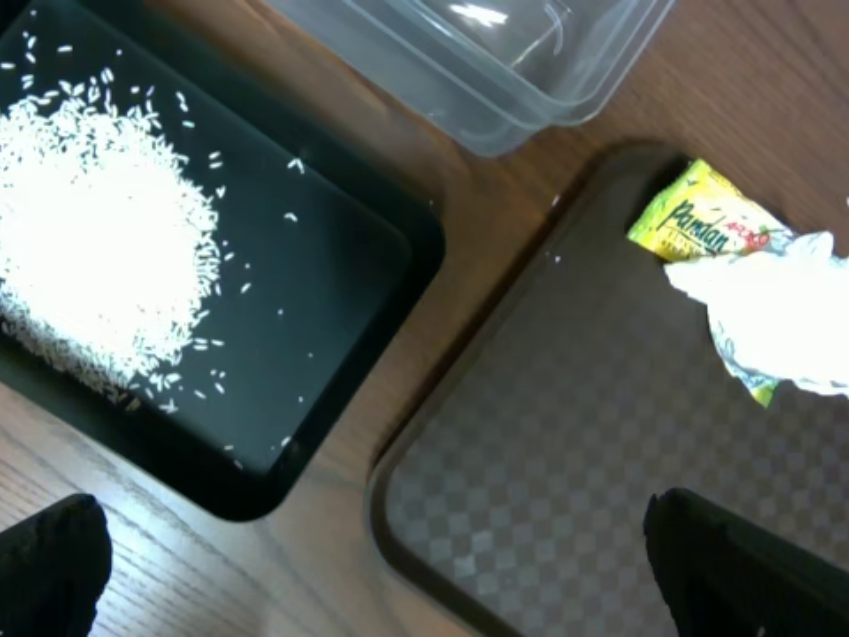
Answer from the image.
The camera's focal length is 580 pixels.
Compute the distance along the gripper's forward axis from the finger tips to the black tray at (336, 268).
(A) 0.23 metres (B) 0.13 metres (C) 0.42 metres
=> A
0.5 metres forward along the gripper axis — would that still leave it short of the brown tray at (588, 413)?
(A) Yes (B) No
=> B
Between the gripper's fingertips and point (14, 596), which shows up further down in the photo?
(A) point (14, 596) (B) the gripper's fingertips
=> A
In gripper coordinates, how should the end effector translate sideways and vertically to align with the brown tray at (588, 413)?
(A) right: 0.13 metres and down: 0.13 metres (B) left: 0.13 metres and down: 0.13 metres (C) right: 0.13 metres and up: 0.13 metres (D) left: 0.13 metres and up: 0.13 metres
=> A
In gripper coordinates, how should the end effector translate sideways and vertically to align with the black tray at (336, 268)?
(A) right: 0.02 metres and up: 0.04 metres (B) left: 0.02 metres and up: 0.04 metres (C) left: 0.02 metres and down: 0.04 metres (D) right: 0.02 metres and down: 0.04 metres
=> C
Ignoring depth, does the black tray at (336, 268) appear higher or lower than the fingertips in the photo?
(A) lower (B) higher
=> B
